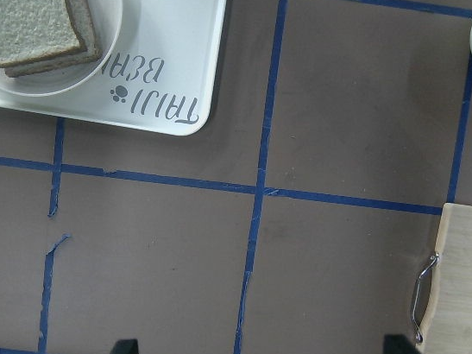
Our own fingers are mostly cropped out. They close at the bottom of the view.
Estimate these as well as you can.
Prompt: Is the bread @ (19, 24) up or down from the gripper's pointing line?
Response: up

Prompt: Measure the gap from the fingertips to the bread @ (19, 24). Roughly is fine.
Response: 42 centimetres

